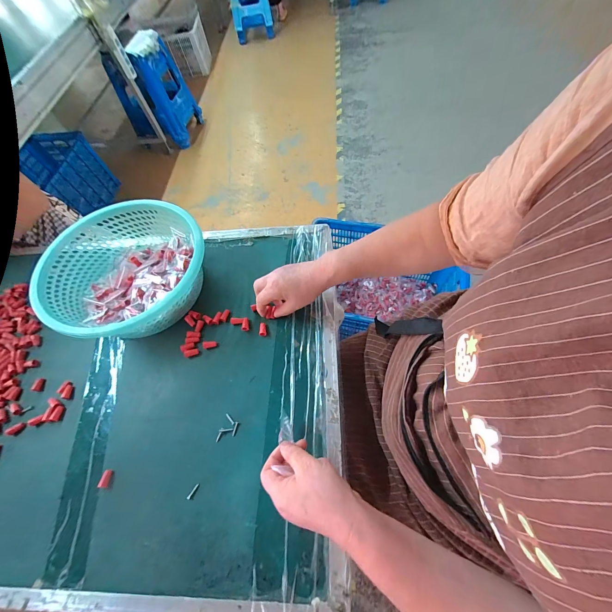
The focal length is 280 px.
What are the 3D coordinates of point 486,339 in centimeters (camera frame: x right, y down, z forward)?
(13.0, 2.4, 20.2)

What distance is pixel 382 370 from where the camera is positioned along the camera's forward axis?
0.473m

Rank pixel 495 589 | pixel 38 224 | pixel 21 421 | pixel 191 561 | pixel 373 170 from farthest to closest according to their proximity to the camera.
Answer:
pixel 373 170
pixel 38 224
pixel 21 421
pixel 191 561
pixel 495 589

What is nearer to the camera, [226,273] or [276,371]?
[276,371]

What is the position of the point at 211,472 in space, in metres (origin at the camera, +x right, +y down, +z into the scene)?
(-0.136, 0.241, 0.406)

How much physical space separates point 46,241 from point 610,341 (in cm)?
110.1

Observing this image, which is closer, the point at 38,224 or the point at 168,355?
the point at 168,355

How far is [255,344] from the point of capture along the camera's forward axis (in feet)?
1.598

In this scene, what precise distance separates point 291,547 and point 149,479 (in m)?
0.225

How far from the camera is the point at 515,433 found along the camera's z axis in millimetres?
178

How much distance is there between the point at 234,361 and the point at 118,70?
209.0cm

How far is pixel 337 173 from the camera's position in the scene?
5.808ft

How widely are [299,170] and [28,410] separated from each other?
1.760 m

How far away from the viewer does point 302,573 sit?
346 mm

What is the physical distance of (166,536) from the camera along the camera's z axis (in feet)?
1.255

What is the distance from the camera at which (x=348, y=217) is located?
5.327 feet

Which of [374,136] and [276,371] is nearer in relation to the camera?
[276,371]

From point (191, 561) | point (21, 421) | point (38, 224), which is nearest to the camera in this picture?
point (191, 561)

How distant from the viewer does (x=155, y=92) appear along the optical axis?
5.821 ft

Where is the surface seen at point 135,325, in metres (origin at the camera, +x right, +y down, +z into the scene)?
(-0.264, 0.030, 0.434)

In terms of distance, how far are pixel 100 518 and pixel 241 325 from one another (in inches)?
13.20

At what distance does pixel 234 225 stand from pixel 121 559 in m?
1.659

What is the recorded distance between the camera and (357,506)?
0.901 feet
